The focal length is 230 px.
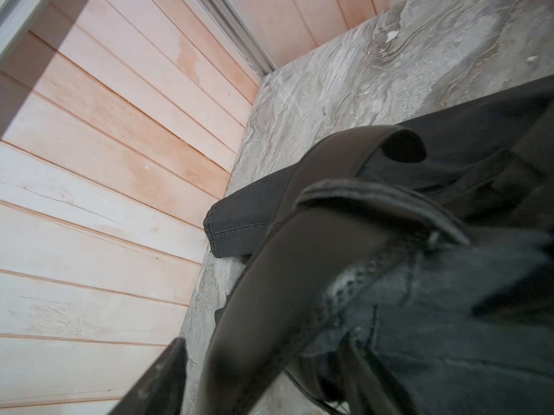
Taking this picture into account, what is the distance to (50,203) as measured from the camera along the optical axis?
0.29 metres

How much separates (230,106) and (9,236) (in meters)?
0.42

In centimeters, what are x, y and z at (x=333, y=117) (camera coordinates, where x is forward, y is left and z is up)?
(39.4, -9.3, 13.9)

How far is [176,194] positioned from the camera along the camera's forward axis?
423 millimetres

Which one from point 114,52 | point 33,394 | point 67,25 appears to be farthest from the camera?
point 114,52

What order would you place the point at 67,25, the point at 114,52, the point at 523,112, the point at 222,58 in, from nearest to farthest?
the point at 523,112
the point at 67,25
the point at 114,52
the point at 222,58

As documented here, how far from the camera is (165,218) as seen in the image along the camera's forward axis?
1.331 feet

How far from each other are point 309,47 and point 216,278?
1.668 feet

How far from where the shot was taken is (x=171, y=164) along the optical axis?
417mm

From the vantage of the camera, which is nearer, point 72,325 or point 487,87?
point 487,87

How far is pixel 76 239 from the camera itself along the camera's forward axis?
0.31 m

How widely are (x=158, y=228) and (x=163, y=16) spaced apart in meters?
0.36

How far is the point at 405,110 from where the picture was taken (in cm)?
32.1

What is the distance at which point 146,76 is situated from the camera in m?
0.39

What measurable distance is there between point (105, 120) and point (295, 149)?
0.30m

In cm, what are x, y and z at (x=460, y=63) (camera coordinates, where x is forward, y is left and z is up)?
(30.1, -22.4, 16.5)

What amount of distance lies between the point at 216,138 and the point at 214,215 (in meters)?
0.17

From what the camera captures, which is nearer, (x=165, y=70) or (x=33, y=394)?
(x=33, y=394)

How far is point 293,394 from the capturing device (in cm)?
26.5

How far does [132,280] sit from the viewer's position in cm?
36.2

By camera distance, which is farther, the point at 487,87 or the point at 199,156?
the point at 199,156

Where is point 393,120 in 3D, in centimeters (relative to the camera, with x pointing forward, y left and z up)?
(32.5, -15.6, 10.9)

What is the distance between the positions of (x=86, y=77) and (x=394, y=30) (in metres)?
0.48
